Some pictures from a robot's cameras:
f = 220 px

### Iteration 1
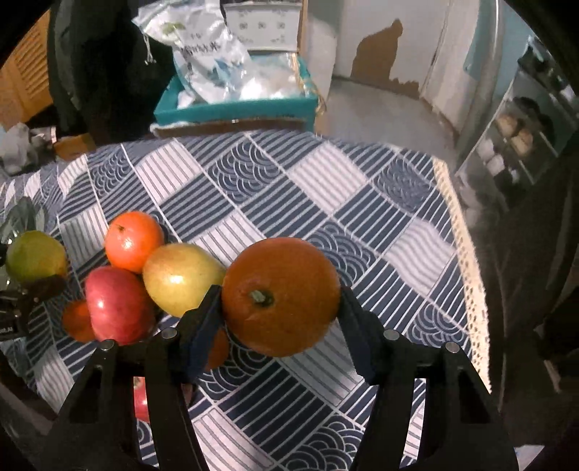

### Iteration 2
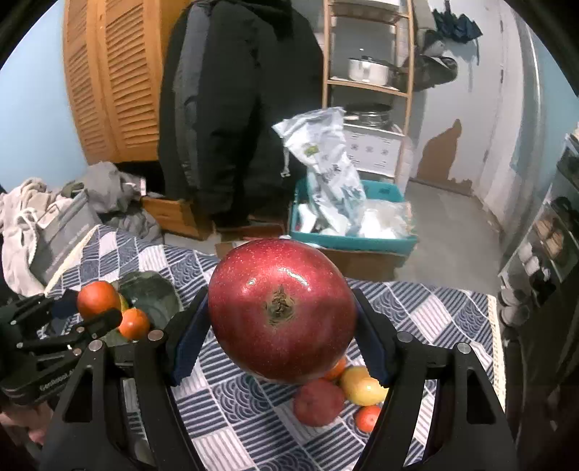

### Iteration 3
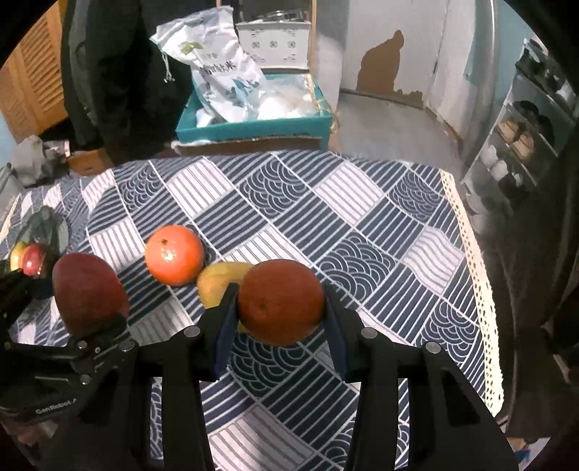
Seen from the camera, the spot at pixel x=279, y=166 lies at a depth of 30 cm.
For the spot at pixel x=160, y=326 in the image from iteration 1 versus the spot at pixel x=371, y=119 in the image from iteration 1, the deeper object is the spot at pixel x=371, y=119 in the image from iteration 1.
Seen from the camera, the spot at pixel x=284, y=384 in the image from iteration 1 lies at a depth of 16 cm.
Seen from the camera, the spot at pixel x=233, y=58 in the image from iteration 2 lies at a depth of 44 cm.
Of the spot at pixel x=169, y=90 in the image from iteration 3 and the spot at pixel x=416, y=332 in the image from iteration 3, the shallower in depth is the spot at pixel x=416, y=332 in the image from iteration 3.
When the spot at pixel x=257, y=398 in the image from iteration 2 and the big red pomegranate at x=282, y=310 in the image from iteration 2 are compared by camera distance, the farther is the spot at pixel x=257, y=398 in the image from iteration 2.
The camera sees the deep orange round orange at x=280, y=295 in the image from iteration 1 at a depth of 9 cm.
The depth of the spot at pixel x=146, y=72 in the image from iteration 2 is 52 cm.
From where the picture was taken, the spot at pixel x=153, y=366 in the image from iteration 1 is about 6 cm away.
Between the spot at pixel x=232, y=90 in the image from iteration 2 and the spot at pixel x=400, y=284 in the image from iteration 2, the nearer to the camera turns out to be the spot at pixel x=400, y=284 in the image from iteration 2.
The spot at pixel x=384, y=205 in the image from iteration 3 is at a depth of 28 cm.
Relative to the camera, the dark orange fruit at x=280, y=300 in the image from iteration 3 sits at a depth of 9 cm.
